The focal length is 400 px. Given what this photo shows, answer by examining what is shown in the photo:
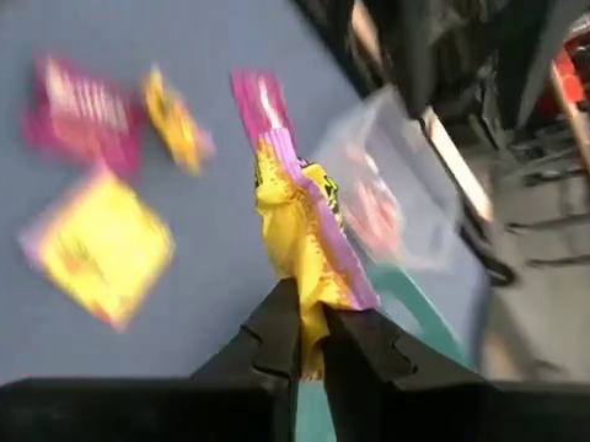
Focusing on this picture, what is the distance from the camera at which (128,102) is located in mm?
308

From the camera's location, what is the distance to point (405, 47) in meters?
0.183

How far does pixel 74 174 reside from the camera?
26.9cm

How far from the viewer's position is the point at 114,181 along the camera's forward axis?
0.284 metres

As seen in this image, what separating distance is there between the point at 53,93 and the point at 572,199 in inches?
162.07

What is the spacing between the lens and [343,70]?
0.555 meters

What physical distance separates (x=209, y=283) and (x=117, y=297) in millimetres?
80

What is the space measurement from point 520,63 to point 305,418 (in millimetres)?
330

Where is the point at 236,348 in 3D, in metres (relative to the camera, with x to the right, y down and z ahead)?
(-0.010, 0.021, 0.065)

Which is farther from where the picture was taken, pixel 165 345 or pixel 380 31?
pixel 165 345

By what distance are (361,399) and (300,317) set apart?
0.022 meters

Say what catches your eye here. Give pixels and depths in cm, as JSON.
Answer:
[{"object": "crumpled yellow packet", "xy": [298, 233], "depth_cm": 10.2}, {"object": "pink strip", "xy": [350, 269], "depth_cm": 9.3}]

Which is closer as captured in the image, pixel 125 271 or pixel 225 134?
pixel 125 271

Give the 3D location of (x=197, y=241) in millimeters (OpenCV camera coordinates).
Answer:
(-83, 17, 332)

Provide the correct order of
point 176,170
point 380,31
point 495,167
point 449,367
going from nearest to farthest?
point 449,367
point 380,31
point 176,170
point 495,167

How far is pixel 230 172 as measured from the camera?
374 mm

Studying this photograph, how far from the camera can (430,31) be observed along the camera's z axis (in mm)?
176

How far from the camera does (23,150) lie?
249mm
